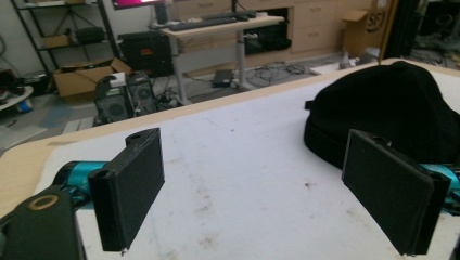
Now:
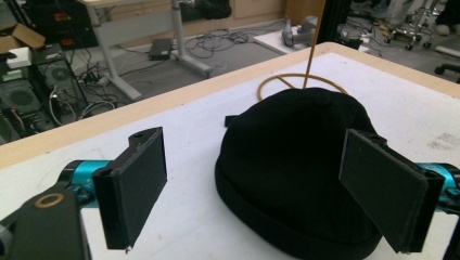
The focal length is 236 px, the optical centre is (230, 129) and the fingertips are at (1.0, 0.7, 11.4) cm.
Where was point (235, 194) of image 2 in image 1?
[325, 137]
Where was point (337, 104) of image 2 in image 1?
[412, 67]
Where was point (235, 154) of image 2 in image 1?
[323, 114]
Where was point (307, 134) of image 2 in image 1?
[386, 91]
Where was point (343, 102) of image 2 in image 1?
[417, 68]
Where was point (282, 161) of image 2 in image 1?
[364, 115]
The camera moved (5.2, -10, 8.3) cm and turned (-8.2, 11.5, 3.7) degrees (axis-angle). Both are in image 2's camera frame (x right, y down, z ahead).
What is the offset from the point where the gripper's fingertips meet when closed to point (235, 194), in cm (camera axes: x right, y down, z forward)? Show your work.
In image 1: (325, 137)
Lens distortion: small
With the camera's turn undone = (325, 137) rotated by (8.2, -11.5, -3.7) degrees = (273, 99)
Parallax in y = 99 - 194 = -95 px
Pixels from centre = 99 - 129 = -30 px
Depth = (focal length * move down - pixels from centre * move ahead) / parallax = (236 * (-10) - (-30) * 8.3) / (-95) = (-2360 - (-249)) / (-95) = -2111 / (-95) = 22.2 cm
Right of the camera = (x - centre x) * depth / focal length = (235 - 230) * 22.2 / 236 = 0.5 cm
Down from the camera = (y - centre y) * depth / focal length = (194 - 129) * 22.2 / 236 = 6.1 cm
Offset = (right, down, depth) - fingertips = (0.5, 6.1, 22.2) - (1.0, 0.7, 11.4) = (-0.5, 5.4, 10.8) cm
Would closing now pinch that exact spot? no
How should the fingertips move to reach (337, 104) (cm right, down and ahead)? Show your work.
In image 1: (412, 67)
Lens distortion: small
With the camera's turn undone = (412, 67) rotated by (8.2, -11.5, -3.7) degrees = (348, 30)
Parallax in y = 30 - 104 = -74 px
Pixels from centre = 30 - 129 = -99 px
Depth = (focal length * move down - pixels from centre * move ahead) / parallax = (236 * (-10) - (-99) * 8.3) / (-74) = (-2360 - (-821.7)) / (-74) = -1538.3 / (-74) = 20.8 cm
Right of the camera = (x - centre x) * depth / focal length = (337 - 230) * 20.8 / 236 = 9.4 cm
Down from the camera = (y - centre y) * depth / focal length = (104 - 129) * 20.8 / 236 = -2.2 cm
Offset = (right, down, depth) - fingertips = (9.4, -2.2, 20.8) - (1.0, 0.7, 11.4) = (8.4, -2.9, 9.4) cm
Would closing now pinch that exact spot? no
